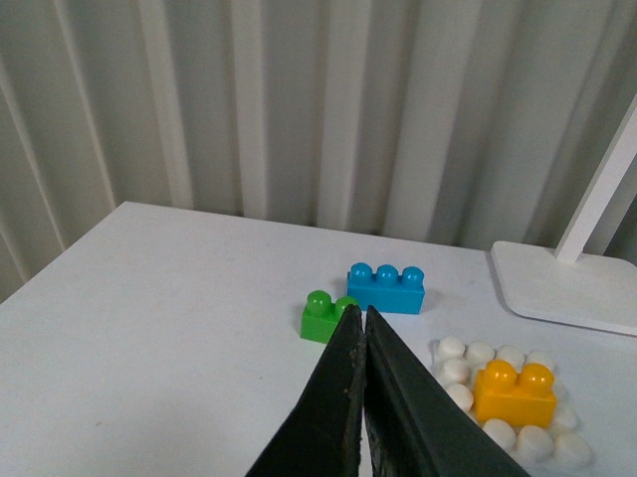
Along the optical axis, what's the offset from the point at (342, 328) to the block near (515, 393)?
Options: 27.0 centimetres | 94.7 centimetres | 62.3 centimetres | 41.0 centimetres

27.0 centimetres

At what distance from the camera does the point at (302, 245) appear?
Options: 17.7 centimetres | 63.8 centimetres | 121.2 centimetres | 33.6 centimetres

63.8 centimetres

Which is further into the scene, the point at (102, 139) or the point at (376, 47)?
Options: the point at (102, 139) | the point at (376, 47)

the point at (102, 139)

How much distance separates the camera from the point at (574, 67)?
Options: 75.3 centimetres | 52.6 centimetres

52.6 centimetres

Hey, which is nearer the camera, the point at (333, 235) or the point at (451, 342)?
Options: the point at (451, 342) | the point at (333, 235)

the point at (451, 342)

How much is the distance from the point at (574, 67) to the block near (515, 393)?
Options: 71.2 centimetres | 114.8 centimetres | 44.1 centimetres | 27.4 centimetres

44.1 centimetres

